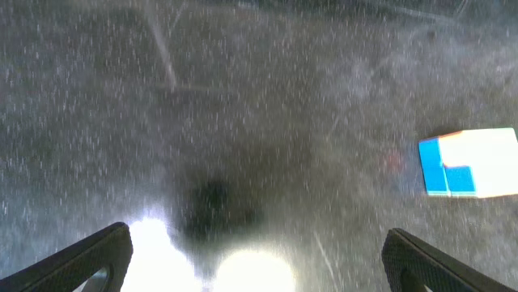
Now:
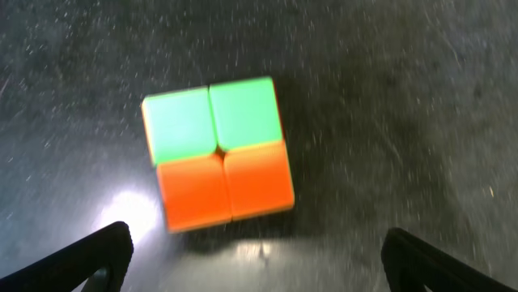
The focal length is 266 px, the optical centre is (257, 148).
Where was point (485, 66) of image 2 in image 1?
out of view
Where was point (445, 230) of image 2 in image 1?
out of view
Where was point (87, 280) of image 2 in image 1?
on the gripper
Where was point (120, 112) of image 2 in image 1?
[395, 138]
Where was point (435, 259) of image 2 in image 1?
on the gripper
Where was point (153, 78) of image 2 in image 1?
[410, 122]
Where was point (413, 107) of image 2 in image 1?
out of view
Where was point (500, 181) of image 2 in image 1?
out of view
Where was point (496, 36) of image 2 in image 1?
out of view
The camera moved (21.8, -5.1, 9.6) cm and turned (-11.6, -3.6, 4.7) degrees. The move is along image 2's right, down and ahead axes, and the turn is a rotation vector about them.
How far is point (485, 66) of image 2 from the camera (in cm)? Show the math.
Same point in image 1: out of view, so can't triangulate
Depth by eye ≈ 16.3 cm
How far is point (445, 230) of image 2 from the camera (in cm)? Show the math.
Same point in image 1: out of view, so can't triangulate
Depth by eye ≈ 16.2 cm
